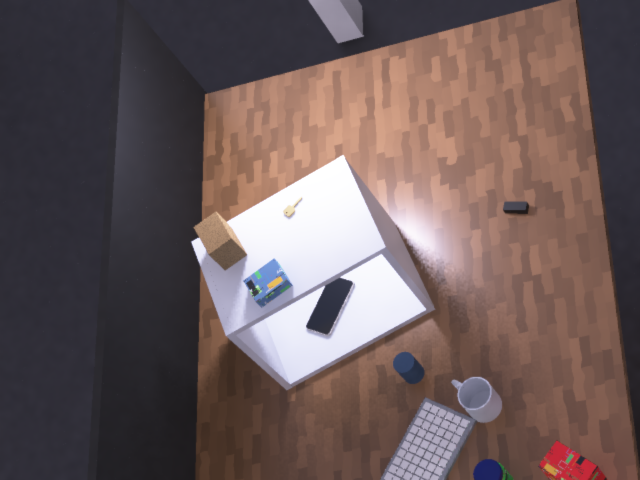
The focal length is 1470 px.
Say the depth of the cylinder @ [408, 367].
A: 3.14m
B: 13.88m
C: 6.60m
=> A
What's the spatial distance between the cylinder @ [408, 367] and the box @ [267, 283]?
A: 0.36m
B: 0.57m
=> A
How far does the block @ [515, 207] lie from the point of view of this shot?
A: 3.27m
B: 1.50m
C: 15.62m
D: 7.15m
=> A
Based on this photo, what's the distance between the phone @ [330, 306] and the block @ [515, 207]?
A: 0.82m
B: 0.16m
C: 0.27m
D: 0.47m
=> D
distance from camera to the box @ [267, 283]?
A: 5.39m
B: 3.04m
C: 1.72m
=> B
